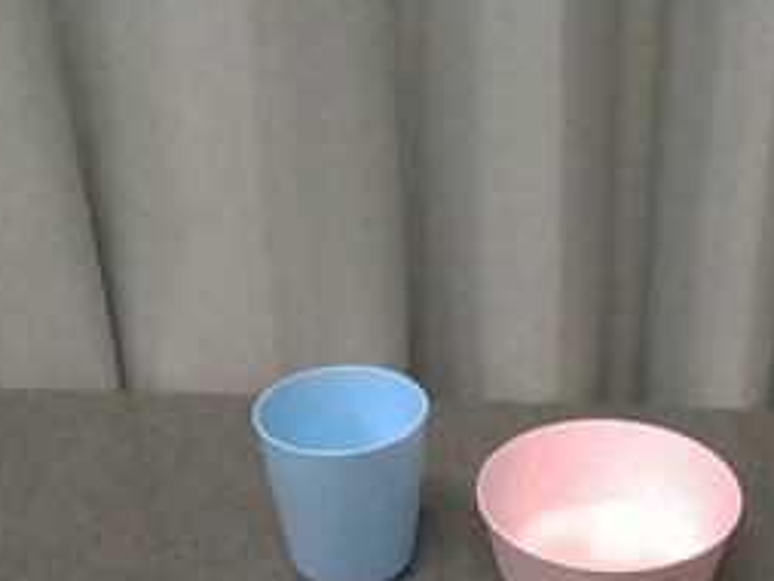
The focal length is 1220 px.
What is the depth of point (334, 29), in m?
0.618
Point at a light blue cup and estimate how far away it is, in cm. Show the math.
Position in the image: (325, 496)
Opposite edges: (270, 478), (420, 478)
Span in the image = 420 - 270 = 150 px
Physical span ≈ 6.5 cm
Depth = focal length · physical span / span in the image = 1220 · 6.5 / 150 = 52.9 cm
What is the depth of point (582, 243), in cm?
68.7
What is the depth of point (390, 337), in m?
0.708
